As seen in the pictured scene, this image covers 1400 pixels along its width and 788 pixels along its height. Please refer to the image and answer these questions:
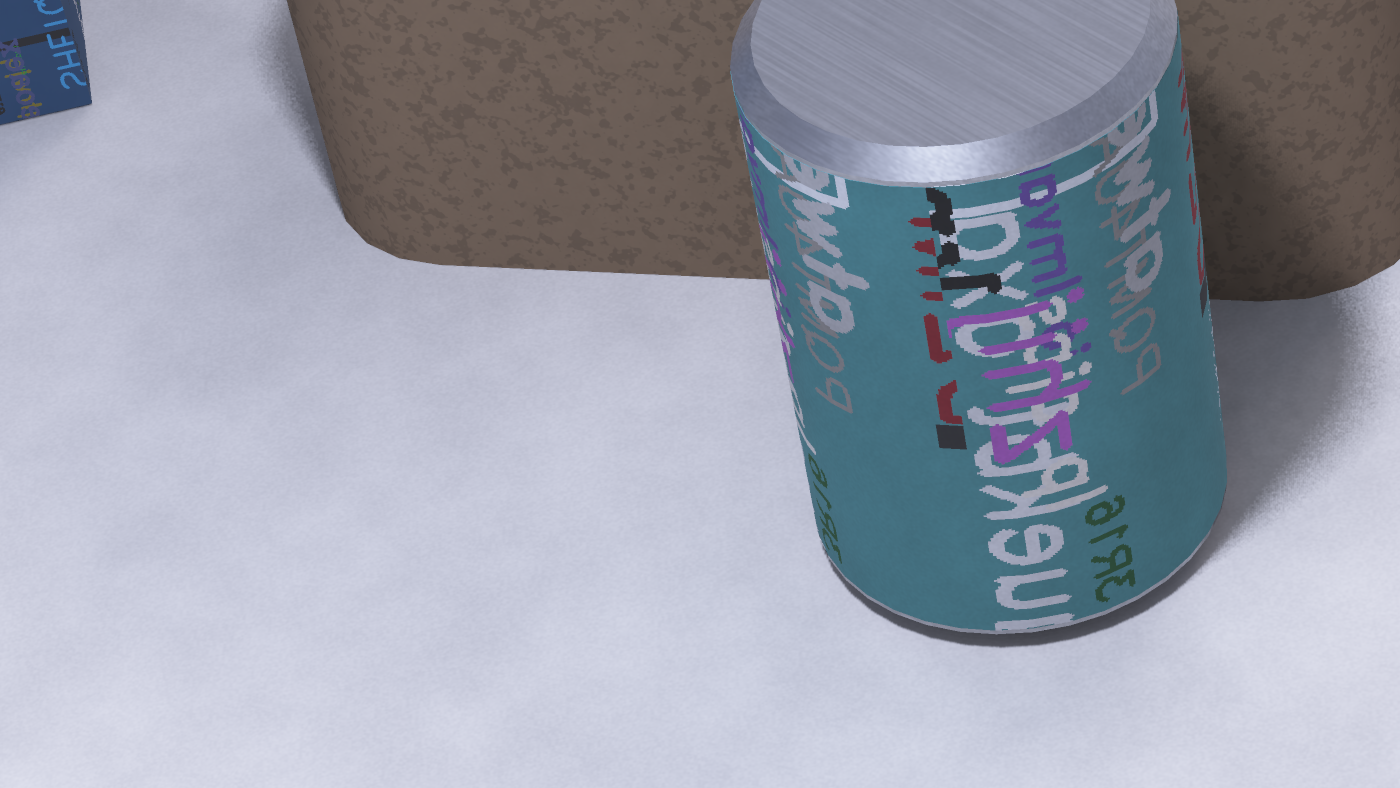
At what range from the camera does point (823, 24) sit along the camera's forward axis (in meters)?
0.775

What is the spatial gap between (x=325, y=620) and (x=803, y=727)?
0.095 m

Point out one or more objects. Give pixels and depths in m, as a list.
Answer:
- can (988, 297): 0.763 m

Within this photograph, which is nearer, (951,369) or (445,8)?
(951,369)

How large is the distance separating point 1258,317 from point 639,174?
120 millimetres

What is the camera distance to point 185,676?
2.769 ft

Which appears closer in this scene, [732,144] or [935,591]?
[935,591]

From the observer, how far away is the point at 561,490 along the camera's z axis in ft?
2.839

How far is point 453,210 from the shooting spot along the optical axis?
35.75 inches

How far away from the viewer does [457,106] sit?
0.889 m

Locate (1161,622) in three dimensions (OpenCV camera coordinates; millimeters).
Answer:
(80, 40, 816)

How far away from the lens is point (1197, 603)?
818mm

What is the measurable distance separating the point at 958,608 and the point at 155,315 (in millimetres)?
194

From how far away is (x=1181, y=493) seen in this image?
810 mm

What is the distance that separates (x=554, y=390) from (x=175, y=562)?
79 millimetres

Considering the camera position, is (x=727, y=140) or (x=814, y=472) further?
(x=727, y=140)

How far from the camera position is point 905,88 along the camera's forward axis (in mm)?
759

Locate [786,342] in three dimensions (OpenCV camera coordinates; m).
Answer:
(0.015, -0.009, 0.803)
